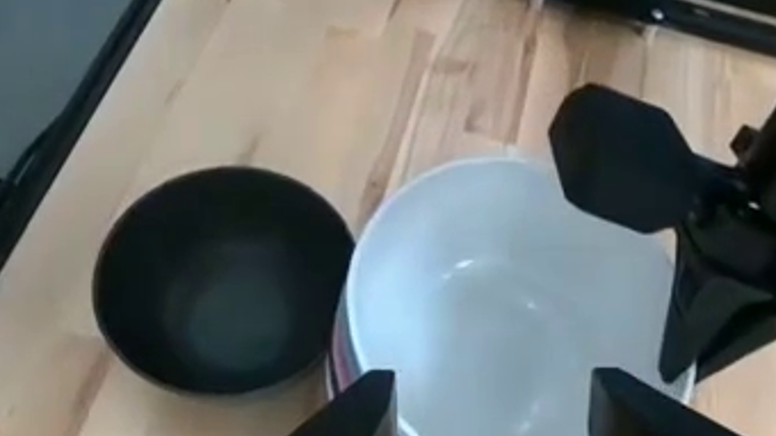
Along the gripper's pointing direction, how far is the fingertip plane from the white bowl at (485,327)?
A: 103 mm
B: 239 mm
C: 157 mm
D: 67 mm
B
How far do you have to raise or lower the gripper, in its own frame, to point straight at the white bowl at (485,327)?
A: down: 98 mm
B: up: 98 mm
A
